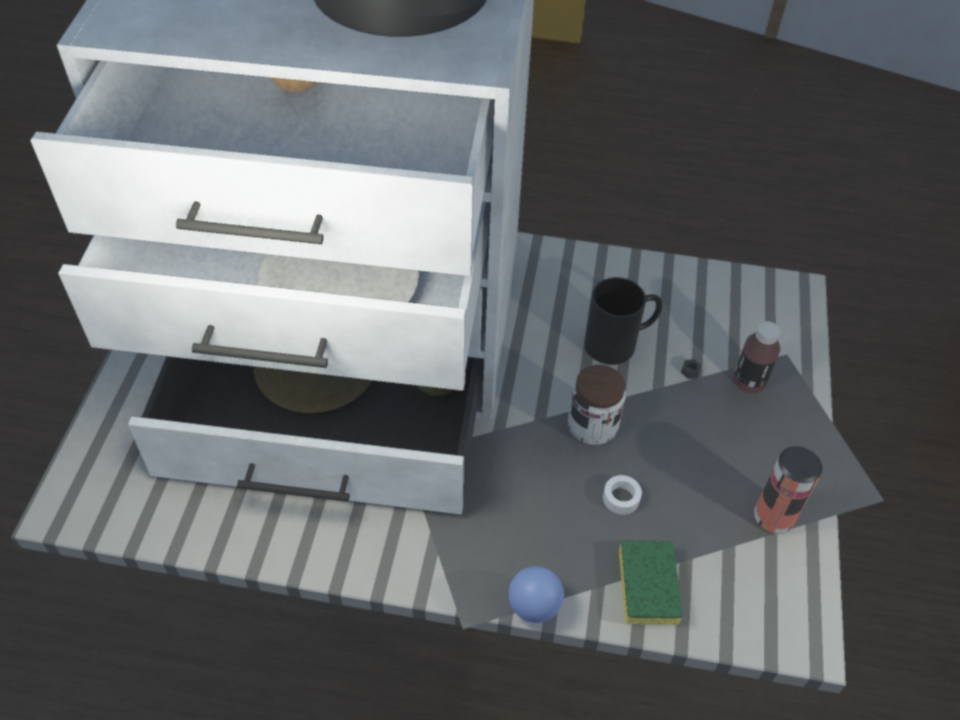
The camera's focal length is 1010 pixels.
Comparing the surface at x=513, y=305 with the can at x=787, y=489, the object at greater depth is the surface at x=513, y=305.
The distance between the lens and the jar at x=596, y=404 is 1.3 m.
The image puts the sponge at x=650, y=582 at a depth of 1.2 m.
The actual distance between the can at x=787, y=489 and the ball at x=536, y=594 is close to 0.3 m.
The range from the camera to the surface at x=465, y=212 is 0.9 m.
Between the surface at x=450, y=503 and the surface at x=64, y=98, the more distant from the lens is the surface at x=64, y=98.
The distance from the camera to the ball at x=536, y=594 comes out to 1.2 m.
